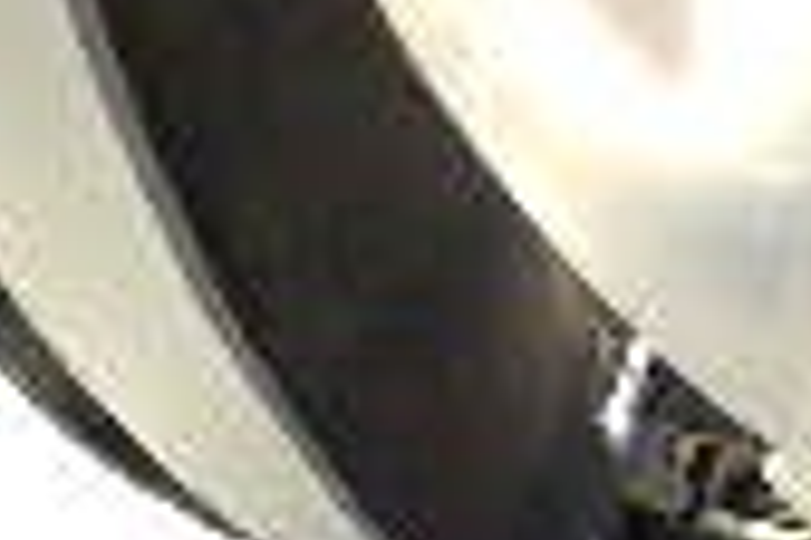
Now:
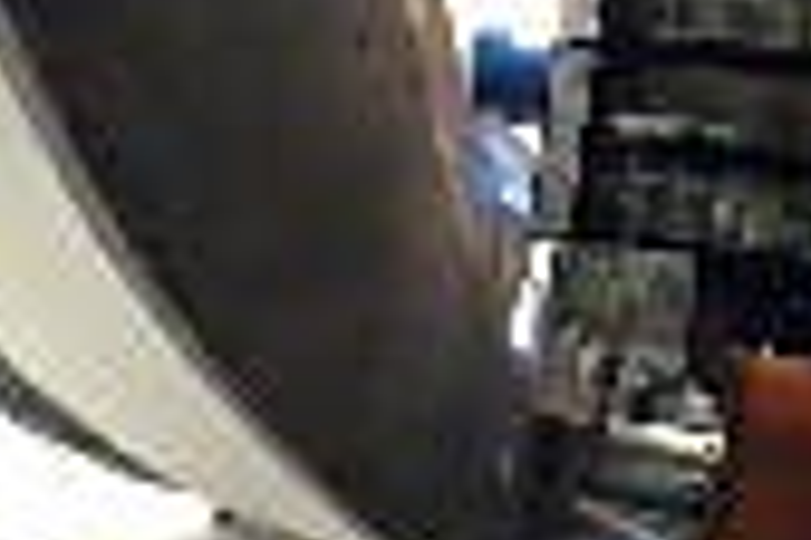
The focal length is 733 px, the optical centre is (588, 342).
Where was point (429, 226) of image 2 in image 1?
[524, 300]
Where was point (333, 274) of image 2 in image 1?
[429, 351]
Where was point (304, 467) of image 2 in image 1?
[384, 538]
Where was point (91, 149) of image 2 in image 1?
[200, 216]
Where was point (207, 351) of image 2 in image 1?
[294, 408]
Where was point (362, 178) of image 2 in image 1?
[463, 258]
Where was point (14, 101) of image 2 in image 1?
[127, 164]
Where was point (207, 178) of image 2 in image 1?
[311, 250]
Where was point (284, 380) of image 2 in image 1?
[374, 452]
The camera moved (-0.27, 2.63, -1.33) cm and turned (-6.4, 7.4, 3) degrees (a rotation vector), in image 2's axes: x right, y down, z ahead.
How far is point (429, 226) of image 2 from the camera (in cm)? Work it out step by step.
In image 1: (524, 300)
Lens distortion: small
With the camera's turn undone = (524, 300) rotated by (6.4, -7.4, -3) degrees = (421, 221)
Disparity in x = 421 - 429 = -8 px, too small to triangulate
Depth ≈ 300.2 cm
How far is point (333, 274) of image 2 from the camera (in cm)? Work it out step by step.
In image 1: (429, 351)
Lens distortion: too large to triangulate
Depth ≈ 253.3 cm
